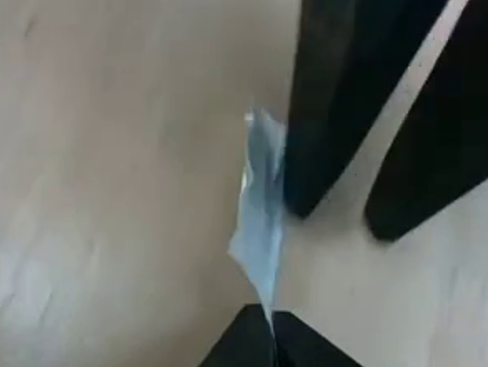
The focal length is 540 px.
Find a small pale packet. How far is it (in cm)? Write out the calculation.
Pixel: (260, 207)
Edge pixels: (251, 285), (268, 113)
Size in pixels = sqrt((268 - 251)^2 + (285 - 113)^2) = 173 px
Physical size: about 3.8 cm
Depth = focal length * physical size / size in pixels = 540 * 3.8 / 173 = 11.9 cm
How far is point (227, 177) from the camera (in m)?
0.111
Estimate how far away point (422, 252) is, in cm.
14.0
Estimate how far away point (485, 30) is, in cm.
9.8
